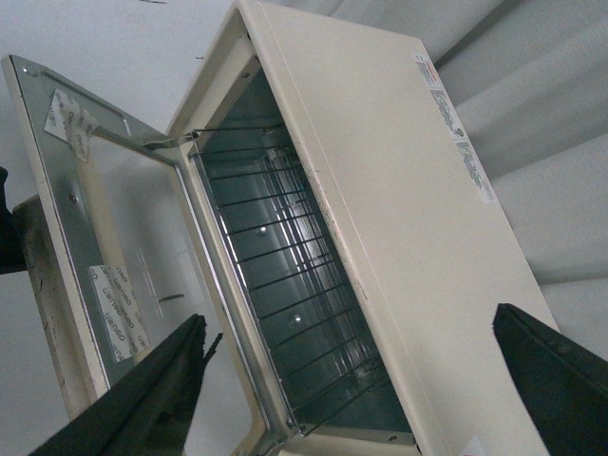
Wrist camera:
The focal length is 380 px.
Between the printed label at (x=456, y=124) and the point at (x=176, y=349), the one more in the foreground is the point at (x=176, y=349).
From the point at (x=275, y=199) to the printed label at (x=456, y=124) it is 7.5 inches.
The point at (x=275, y=400) has a depth from the camera of 12.3 inches.
Out of the point at (x=489, y=49) and the point at (x=295, y=194), the one further from the camera is the point at (x=295, y=194).
In camera coordinates, the point at (x=258, y=439) has a depth of 11.9 inches.
For the point at (x=275, y=199) versus the point at (x=203, y=231), closer to the camera is the point at (x=203, y=231).
